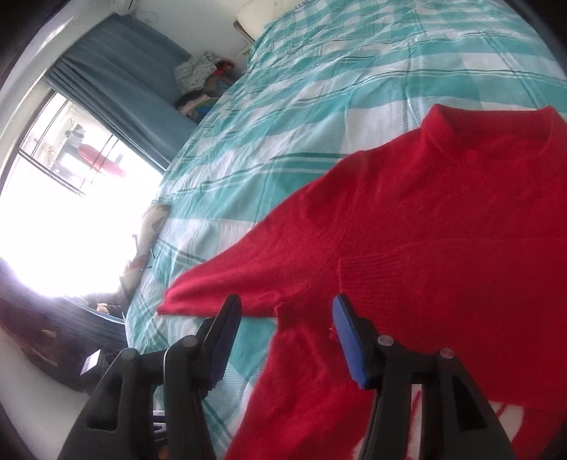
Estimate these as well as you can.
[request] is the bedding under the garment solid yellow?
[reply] No, it's teal and white checkered.
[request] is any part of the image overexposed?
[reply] Yes, the window area is blown out.
[request] Tell me how much more distant the spot at column 252, row 192 is than the sweater at column 425, row 230. No need to be exact.
[reply] 16 centimetres
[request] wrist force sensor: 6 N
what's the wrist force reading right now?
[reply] 6 N
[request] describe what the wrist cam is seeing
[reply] A red long-sleeved garment is spread on a bed with a checkered cover, with black gripper fingers in front and a bright window off to the left.
